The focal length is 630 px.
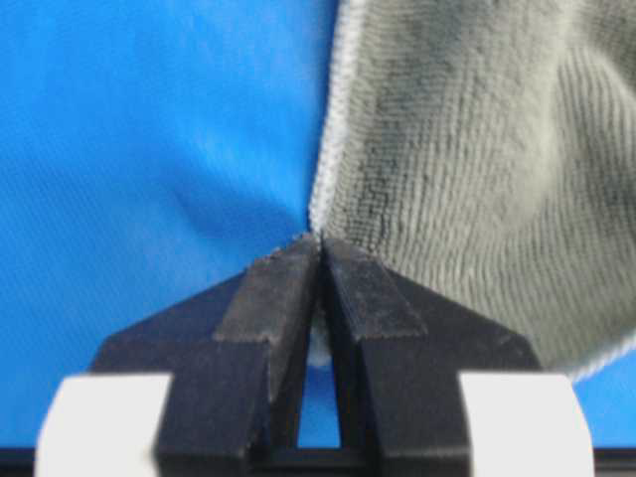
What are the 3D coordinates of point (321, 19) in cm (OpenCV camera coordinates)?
(0.4, -5.6, 16.5)

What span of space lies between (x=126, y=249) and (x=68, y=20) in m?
0.056

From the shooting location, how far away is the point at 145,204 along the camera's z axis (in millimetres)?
156

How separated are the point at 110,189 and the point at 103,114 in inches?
0.71

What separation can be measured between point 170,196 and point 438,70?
0.075 m

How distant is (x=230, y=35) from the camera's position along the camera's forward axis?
0.149 metres

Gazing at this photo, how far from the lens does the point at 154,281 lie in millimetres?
162

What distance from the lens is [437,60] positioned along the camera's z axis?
0.161 m

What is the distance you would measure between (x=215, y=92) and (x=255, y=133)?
0.014 m

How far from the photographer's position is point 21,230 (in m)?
0.155

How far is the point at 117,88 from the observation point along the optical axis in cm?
15.2

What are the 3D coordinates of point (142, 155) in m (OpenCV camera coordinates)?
(-0.040, -0.019, 0.154)

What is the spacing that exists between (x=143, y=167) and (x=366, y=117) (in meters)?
0.058

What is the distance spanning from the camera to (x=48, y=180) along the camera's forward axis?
0.504ft

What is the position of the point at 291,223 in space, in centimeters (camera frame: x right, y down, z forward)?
(-0.4, -0.3, 16.7)

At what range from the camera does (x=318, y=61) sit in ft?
0.545

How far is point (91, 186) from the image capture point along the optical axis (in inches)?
6.09

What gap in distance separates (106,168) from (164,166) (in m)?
0.014
